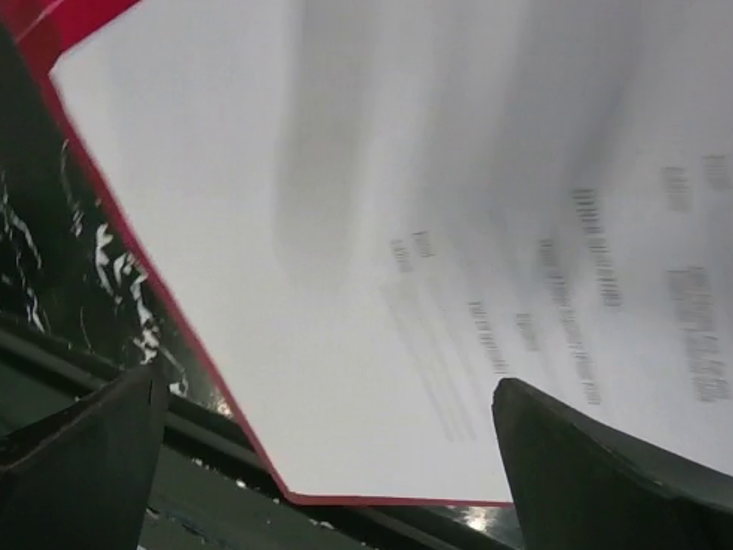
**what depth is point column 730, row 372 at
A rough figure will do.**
Point column 730, row 372 appears at a camera distance of 17 centimeters.

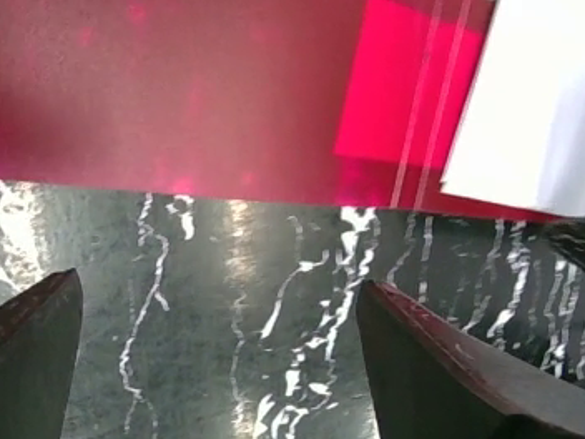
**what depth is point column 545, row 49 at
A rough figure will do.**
Point column 545, row 49 appears at a camera distance of 36 centimeters.

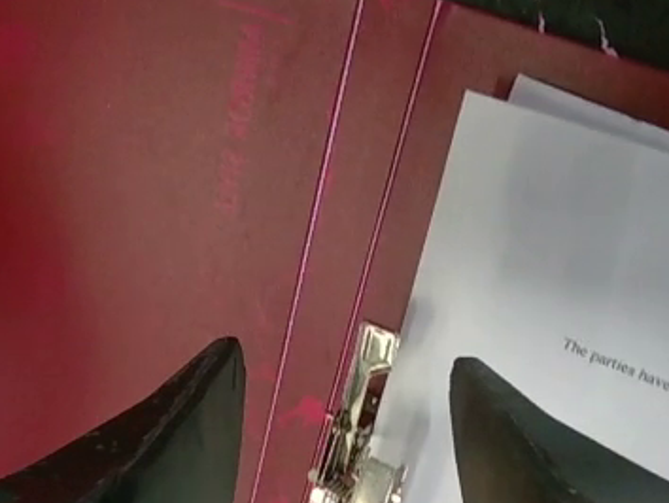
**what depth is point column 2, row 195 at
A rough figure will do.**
Point column 2, row 195 appears at a camera distance of 27 centimeters.

